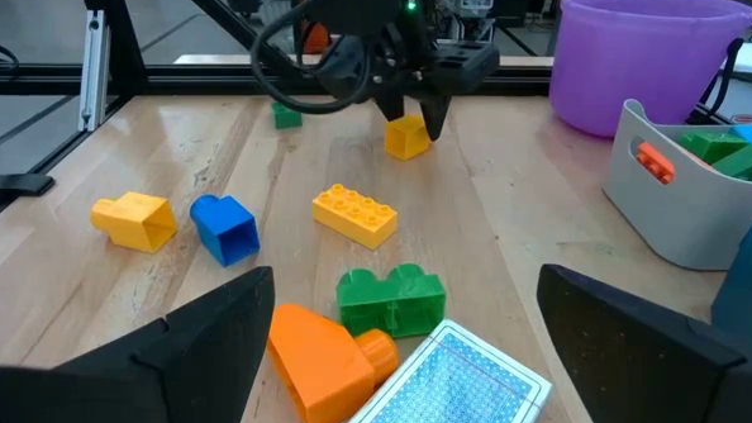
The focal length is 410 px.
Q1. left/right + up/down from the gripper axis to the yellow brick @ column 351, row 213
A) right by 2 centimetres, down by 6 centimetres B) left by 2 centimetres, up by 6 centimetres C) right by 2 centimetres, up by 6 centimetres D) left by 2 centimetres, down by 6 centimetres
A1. D

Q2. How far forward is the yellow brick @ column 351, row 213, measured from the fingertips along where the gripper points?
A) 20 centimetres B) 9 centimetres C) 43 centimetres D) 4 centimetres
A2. A

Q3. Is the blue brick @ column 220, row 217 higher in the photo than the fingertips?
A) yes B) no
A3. A

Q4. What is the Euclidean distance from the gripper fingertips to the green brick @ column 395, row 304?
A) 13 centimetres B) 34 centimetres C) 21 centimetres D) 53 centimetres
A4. A

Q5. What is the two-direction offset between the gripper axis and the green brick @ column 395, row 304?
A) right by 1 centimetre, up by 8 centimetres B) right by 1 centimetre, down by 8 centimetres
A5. B

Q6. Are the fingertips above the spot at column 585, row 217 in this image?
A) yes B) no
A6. B

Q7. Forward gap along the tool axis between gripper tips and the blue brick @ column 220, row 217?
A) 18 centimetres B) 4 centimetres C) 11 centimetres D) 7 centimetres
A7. A

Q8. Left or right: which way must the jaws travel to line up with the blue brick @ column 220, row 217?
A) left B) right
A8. A

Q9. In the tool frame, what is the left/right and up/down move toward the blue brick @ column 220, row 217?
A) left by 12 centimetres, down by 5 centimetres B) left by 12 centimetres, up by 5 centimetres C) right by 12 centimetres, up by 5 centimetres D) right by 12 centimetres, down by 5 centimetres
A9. A

